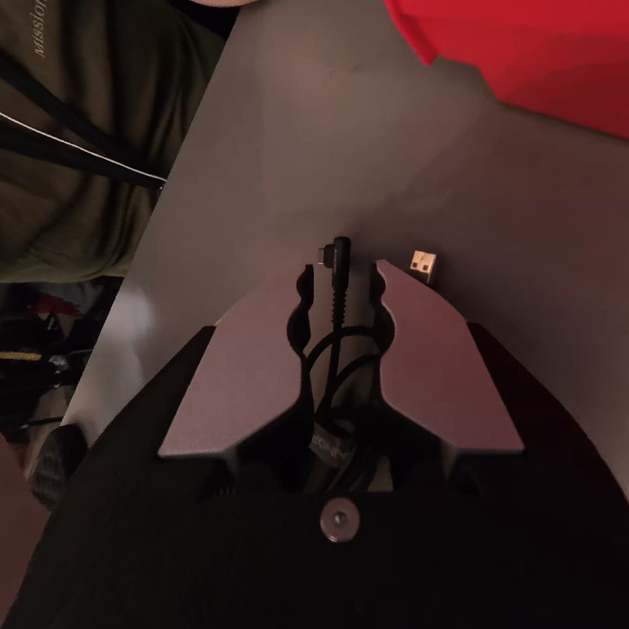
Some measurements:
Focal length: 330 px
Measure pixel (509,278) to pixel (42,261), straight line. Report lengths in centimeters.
42.0 centimeters
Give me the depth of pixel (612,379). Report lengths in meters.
0.097 meters
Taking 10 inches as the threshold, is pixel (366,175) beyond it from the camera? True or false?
False
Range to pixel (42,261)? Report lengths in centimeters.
35.9 centimeters
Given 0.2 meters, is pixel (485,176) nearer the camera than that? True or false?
True
